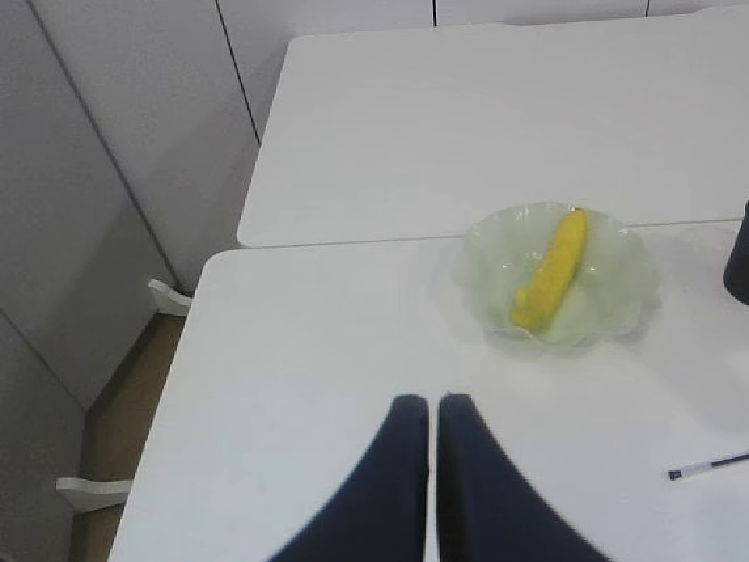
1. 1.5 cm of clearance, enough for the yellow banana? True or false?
false
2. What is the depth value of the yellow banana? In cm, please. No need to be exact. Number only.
67
